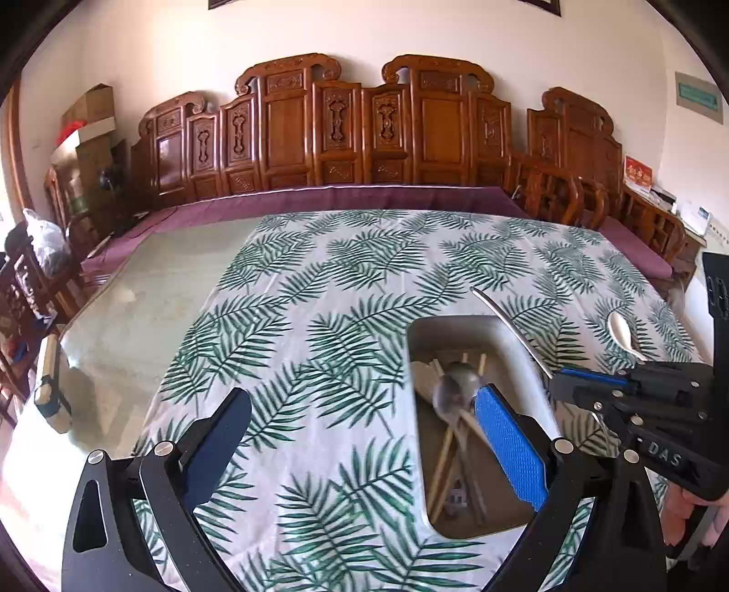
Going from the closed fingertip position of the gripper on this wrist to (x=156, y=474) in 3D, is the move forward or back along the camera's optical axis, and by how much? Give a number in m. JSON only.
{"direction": "back", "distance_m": 0.079}

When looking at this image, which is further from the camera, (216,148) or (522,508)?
(216,148)

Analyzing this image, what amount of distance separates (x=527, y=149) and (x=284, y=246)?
126.3cm

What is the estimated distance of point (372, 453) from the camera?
0.739 ft

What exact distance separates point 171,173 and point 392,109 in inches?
47.12

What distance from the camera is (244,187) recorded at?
1.181m

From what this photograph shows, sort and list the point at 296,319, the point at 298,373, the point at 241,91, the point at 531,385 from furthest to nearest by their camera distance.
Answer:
the point at 241,91
the point at 296,319
the point at 298,373
the point at 531,385

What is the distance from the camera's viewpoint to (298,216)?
0.615 m

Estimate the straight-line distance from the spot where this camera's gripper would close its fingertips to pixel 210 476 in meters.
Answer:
0.081

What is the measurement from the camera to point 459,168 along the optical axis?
1094mm

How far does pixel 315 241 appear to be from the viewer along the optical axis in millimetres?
516

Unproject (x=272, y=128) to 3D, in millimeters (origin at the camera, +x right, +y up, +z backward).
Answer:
(-424, 838, -1047)

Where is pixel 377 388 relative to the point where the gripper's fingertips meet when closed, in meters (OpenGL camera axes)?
(0.014, -0.045, -0.147)

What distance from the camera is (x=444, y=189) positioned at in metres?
1.062

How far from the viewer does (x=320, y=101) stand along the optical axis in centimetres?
98.3

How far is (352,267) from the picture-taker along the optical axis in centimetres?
44.4

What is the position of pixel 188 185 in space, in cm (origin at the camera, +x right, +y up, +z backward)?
(-93.2, 66.3, -116.5)

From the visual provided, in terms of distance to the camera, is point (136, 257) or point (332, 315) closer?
point (332, 315)

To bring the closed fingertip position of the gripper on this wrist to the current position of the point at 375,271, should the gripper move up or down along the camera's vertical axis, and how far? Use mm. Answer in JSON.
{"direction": "up", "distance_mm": 95}

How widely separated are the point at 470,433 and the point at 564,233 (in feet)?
2.025

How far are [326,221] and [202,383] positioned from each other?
426 mm

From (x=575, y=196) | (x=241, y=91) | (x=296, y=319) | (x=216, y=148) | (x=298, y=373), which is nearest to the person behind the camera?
(x=298, y=373)

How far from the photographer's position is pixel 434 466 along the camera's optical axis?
19.8 cm

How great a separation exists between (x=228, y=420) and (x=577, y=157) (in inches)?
65.73

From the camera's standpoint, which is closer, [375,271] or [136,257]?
[375,271]

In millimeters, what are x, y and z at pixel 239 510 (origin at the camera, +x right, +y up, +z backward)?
(-107, -173, -178)

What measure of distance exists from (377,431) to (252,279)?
0.317 meters
